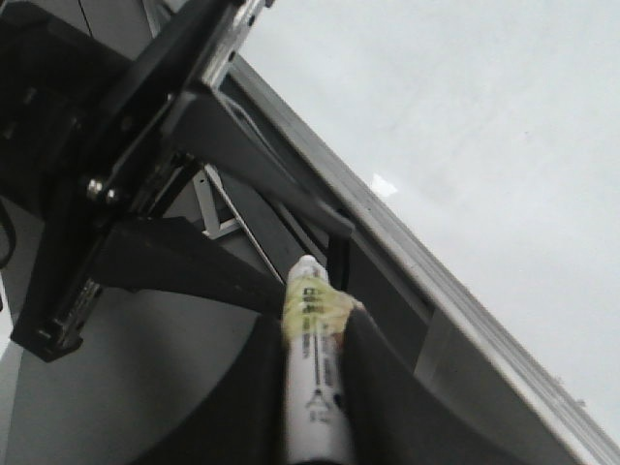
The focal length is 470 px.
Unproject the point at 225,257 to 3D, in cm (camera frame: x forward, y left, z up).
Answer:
(17.7, 3.3, -1.3)

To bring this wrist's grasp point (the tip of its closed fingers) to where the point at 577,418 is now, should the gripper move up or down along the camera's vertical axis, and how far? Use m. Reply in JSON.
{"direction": "down", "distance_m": 0.061}

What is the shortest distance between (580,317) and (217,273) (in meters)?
0.18

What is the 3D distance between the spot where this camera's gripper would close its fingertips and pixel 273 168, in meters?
0.06

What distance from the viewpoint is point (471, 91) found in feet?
0.98

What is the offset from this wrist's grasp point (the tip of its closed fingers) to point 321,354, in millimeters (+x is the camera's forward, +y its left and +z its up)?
(-16, -1, 4)

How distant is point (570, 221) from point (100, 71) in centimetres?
22.9

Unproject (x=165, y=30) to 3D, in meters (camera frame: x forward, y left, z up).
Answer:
(0.160, 0.050, 0.064)

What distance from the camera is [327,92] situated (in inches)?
14.72

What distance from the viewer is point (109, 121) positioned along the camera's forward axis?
0.15m

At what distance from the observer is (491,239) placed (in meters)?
0.27

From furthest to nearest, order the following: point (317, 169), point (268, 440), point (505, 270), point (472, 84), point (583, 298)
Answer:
1. point (317, 169)
2. point (472, 84)
3. point (505, 270)
4. point (583, 298)
5. point (268, 440)

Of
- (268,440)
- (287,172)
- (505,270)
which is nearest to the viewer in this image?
(268,440)

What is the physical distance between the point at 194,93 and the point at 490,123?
19.6 cm

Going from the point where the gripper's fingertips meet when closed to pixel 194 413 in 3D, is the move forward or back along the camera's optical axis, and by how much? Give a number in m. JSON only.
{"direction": "back", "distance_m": 0.043}

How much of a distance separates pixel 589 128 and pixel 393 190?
0.12m

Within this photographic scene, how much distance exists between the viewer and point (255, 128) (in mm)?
164

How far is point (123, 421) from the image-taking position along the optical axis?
3.630ft

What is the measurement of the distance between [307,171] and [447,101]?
0.421 feet

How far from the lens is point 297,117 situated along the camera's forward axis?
15.29 inches

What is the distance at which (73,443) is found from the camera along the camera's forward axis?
42.40 inches

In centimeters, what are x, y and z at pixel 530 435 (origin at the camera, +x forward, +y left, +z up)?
(25.6, -11.6, -11.4)

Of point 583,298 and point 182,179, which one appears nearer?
point 182,179

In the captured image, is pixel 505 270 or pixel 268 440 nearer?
pixel 268 440

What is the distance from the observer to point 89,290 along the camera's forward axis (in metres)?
0.17

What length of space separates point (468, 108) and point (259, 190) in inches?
7.53

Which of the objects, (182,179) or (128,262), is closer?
(128,262)
